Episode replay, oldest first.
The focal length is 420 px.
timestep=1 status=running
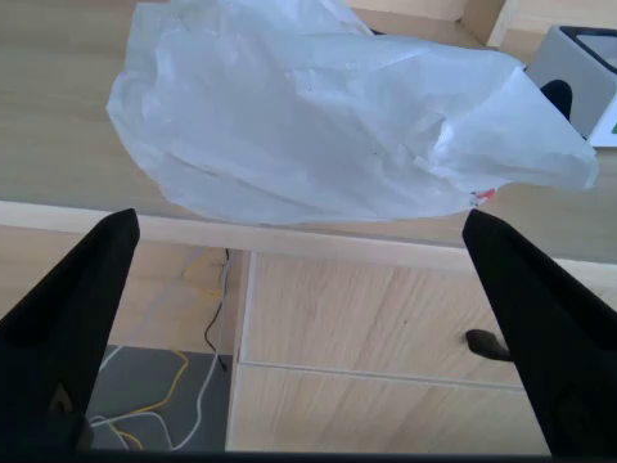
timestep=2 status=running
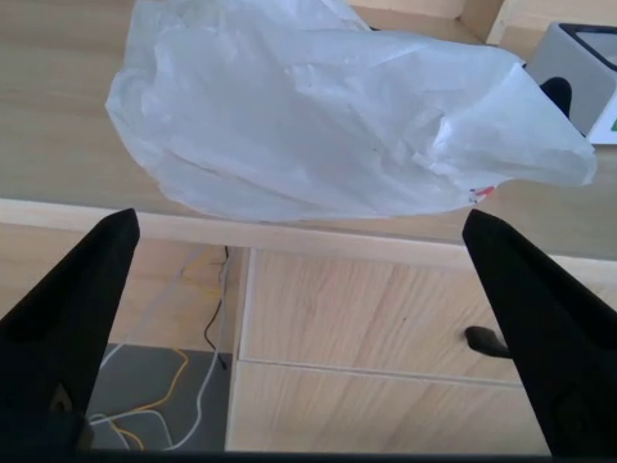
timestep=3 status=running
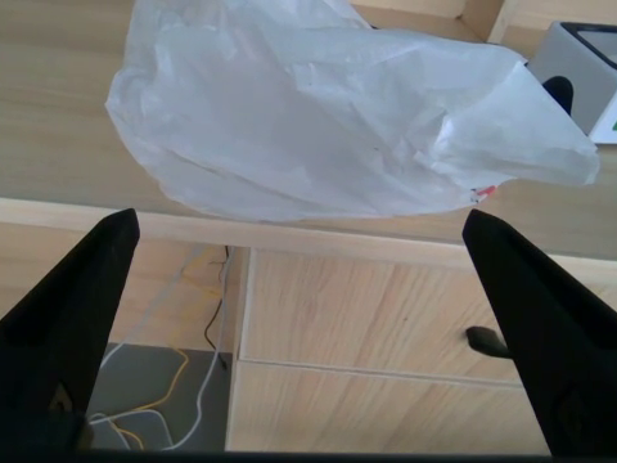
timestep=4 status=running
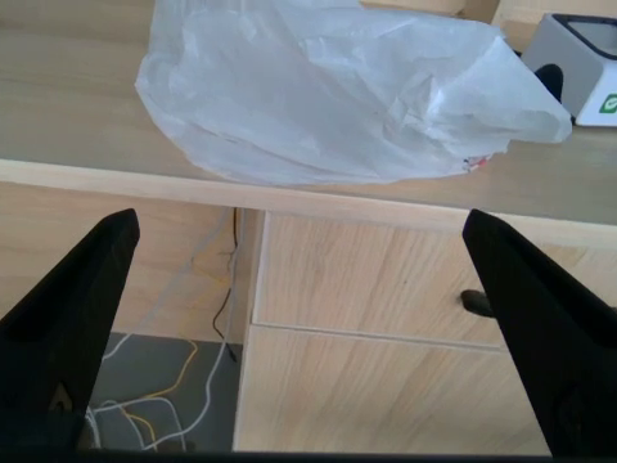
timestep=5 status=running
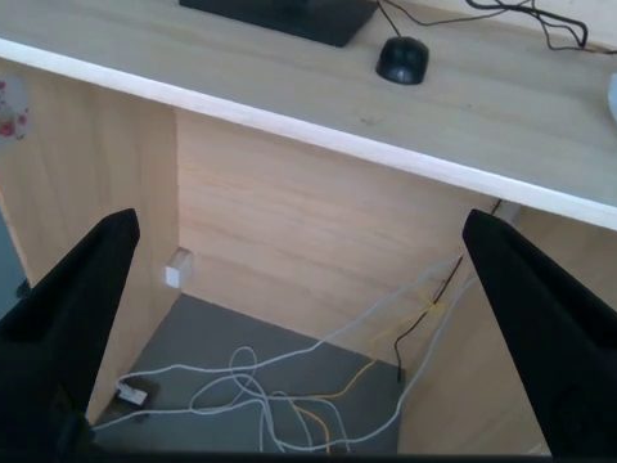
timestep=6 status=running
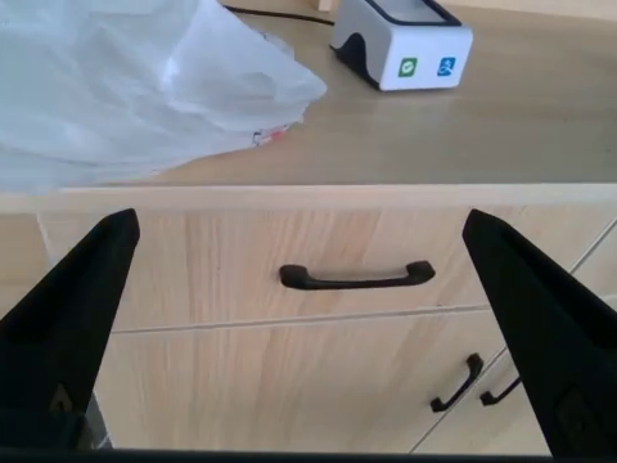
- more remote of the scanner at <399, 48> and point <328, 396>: point <328, 396>
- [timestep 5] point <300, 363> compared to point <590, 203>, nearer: point <590, 203>
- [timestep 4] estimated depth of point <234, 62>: 8 inches
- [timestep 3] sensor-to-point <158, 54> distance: 7 inches
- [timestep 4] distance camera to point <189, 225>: 37 inches
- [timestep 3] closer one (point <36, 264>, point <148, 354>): point <36, 264>
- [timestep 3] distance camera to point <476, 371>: 15 inches
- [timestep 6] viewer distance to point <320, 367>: 17 inches
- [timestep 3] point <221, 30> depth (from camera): 7 inches
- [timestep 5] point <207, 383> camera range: 46 inches
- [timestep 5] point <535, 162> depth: 13 inches
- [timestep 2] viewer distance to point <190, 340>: 46 inches
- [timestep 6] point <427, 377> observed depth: 20 inches
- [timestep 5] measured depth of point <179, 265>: 45 inches
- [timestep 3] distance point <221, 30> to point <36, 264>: 40 inches
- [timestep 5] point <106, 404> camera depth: 42 inches
